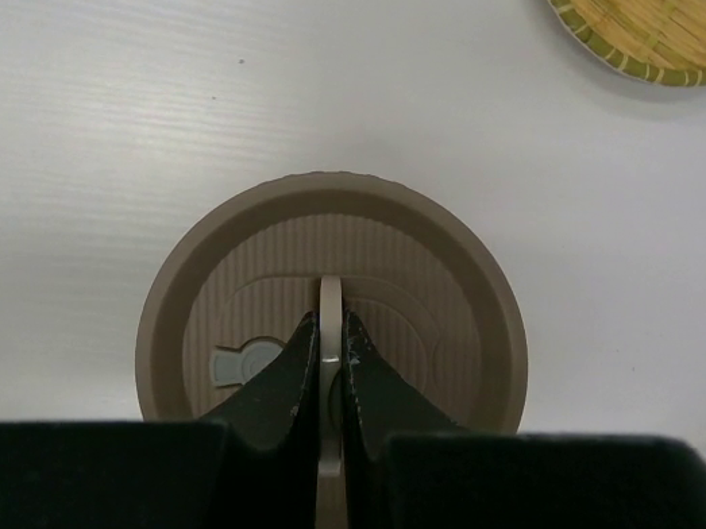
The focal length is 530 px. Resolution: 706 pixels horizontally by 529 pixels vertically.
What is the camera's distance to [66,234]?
0.236 metres

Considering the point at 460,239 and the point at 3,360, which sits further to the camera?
the point at 3,360

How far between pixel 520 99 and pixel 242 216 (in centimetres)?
18.3

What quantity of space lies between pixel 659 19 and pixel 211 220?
257 mm

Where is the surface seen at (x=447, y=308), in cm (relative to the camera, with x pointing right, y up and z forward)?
(2.7, -1.3, 15.2)

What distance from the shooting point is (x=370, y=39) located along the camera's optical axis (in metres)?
0.254

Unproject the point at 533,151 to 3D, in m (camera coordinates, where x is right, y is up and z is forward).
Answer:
(0.094, 0.059, 0.275)

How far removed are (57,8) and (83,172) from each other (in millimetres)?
72

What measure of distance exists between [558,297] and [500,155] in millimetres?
82

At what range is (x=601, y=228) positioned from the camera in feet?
0.938

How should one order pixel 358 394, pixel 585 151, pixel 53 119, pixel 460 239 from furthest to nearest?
pixel 585 151 → pixel 53 119 → pixel 460 239 → pixel 358 394

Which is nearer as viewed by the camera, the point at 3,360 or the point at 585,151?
the point at 3,360

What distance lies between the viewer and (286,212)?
15.0 centimetres

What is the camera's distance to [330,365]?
114 millimetres

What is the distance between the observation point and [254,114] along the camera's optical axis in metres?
0.247

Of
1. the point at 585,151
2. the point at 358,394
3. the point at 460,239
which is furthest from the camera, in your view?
the point at 585,151

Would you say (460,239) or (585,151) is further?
(585,151)

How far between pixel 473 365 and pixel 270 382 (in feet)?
0.242

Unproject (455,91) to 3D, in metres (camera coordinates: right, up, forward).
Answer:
(0.051, 0.087, 0.264)

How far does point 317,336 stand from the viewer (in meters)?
0.129

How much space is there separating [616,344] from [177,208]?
0.243 m

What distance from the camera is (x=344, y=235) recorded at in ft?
0.498

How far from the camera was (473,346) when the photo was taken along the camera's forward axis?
15.3 cm
